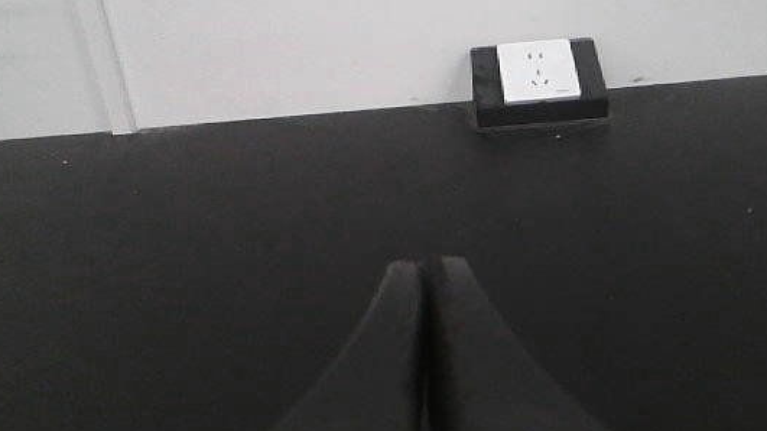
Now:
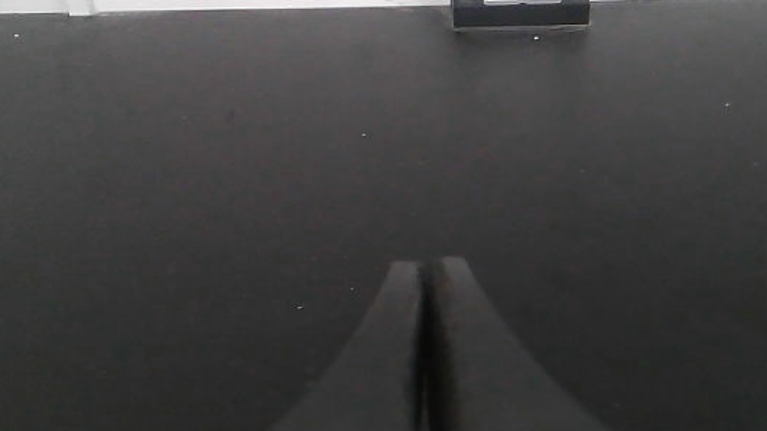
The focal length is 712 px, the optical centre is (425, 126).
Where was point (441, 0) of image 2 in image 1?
[463, 97]
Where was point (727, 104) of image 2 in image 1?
[749, 207]
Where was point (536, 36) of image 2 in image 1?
[558, 134]
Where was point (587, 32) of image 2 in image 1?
[607, 126]
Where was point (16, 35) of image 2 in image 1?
[64, 161]
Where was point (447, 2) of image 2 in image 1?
[469, 99]
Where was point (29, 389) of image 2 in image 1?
out of view
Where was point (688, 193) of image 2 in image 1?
[714, 315]
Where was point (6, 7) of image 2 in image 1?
[54, 131]
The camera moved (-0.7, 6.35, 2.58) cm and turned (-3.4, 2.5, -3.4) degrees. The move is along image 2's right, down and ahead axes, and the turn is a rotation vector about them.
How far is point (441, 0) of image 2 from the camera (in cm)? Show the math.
In image 1: (463, 97)
Lens distortion: small
Corrected for the turn = (463, 97) rotated by (3.4, -2.5, 3.4) degrees = (435, 56)
Parallax in y = 56 - 0 = 56 px
Pixels from centre = 56 - 126 = -70 px
Depth = (focal length * move down - pixels from centre * move ahead) / parallax = (712 * 6.35 - (-70) * 2.58) / 56 = (4521.2 - (-180.6)) / 56 = 4701.8 / 56 = 84.0 cm
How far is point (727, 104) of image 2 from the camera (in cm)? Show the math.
In image 1: (749, 207)
Lens distortion: small
Corrected for the turn = (749, 207) rotated by (3.4, -2.5, 3.4) degrees = (707, 181)
Parallax in y = 181 - 104 = 77 px
Pixels from centre = 181 - 126 = 55 px
Depth = (focal length * move down - pixels from centre * move ahead) / parallax = (712 * 6.35 - 55 * 2.58) / 77 = (4521.2 - 141.9) / 77 = 4379.3 / 77 = 56.9 cm
